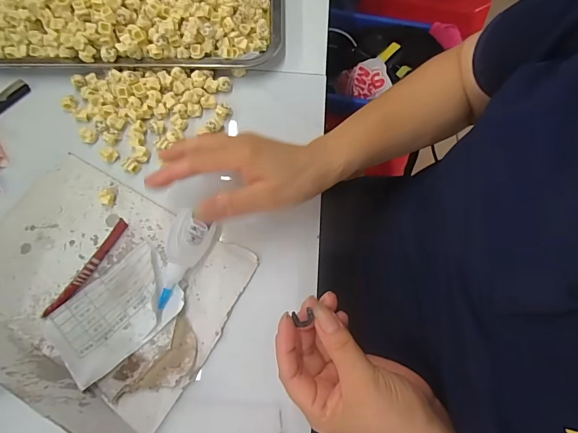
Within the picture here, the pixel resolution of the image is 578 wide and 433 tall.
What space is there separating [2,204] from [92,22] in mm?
209

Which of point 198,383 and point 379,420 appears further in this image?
point 198,383

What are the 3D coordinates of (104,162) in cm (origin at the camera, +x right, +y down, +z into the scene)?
(-18.7, -5.5, 37.3)

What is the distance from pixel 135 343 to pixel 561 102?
341 millimetres

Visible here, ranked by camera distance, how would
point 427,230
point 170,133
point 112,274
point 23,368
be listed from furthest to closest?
point 427,230
point 170,133
point 112,274
point 23,368

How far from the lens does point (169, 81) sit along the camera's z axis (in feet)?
1.278

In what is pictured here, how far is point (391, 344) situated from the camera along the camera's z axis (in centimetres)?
46.3

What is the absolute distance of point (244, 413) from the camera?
290 millimetres

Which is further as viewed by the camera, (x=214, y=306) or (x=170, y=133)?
(x=170, y=133)

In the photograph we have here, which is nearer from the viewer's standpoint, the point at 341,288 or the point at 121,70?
the point at 121,70

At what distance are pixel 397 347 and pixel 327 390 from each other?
23.0 cm

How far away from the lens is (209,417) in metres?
0.289

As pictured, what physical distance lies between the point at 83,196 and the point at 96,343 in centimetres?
14.4

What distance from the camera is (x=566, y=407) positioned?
19.1 centimetres

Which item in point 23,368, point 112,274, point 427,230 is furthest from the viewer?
point 427,230

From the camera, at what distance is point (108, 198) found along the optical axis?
1.140 ft

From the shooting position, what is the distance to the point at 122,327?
0.307m

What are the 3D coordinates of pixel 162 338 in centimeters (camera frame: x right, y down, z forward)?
(-10.5, 10.2, 30.6)

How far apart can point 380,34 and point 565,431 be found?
762 millimetres

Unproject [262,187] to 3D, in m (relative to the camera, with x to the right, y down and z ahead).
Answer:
(-0.021, -0.024, 0.298)

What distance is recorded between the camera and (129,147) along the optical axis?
15.02 inches

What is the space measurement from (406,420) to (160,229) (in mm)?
254

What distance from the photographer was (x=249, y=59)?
1.346 feet
